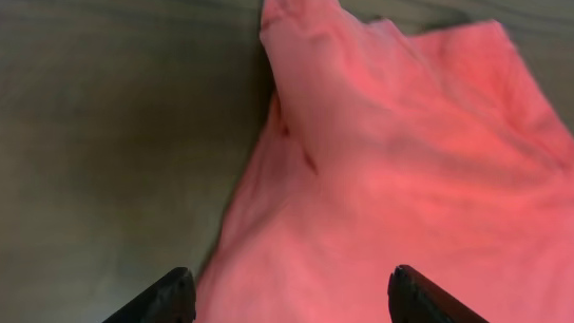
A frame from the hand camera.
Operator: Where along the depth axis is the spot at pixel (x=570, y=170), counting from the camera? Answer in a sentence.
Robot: Along the camera's viewing axis, the spot at pixel (x=570, y=170) is 24.5 cm out.
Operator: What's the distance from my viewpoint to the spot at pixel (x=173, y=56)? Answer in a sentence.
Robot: The z-distance from the camera to the spot at pixel (x=173, y=56) is 18.0 cm.
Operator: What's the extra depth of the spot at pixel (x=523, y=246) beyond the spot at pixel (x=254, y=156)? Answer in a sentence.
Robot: The depth of the spot at pixel (x=523, y=246) exceeds that of the spot at pixel (x=254, y=156) by 4.0 cm.
